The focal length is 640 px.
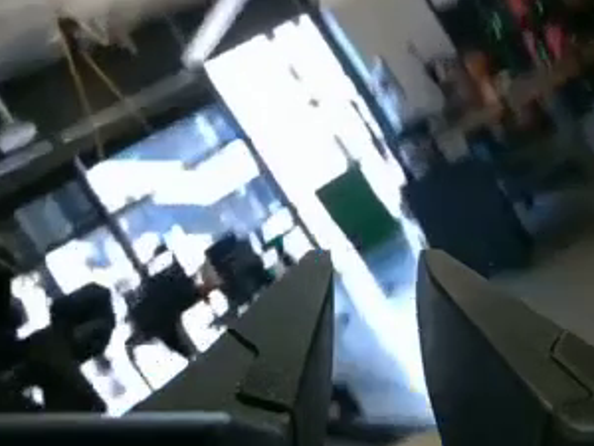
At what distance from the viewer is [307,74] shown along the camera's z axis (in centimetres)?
400.2

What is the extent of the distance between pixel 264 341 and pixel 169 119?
387.9 cm

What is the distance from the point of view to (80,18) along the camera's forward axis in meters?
3.298

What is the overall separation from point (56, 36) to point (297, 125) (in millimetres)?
1449

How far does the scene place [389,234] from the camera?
3.789 m

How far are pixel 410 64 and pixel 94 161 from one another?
6.469 ft

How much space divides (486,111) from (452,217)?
55.0cm

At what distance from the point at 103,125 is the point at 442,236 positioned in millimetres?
1995

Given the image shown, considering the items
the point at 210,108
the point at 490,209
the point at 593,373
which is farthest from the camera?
the point at 210,108

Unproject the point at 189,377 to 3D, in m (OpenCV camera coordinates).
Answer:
(-0.011, 0.015, 0.066)

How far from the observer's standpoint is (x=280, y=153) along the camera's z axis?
3946 mm

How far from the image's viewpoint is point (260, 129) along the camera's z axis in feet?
12.939

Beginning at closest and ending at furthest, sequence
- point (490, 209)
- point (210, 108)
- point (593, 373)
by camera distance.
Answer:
point (593, 373)
point (490, 209)
point (210, 108)

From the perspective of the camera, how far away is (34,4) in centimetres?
295.4

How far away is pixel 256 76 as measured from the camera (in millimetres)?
3974

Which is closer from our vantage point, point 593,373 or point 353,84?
point 593,373

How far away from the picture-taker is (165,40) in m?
3.907

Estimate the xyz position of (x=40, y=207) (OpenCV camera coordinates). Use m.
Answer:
(-1.378, -0.091, 3.556)

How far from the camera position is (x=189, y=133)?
384.9cm

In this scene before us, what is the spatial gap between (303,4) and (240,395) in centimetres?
419.5

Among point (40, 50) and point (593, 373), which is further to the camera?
point (40, 50)

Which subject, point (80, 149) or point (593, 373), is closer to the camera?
point (593, 373)

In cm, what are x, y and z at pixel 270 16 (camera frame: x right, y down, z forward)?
(-16.6, -129.9, 401.6)
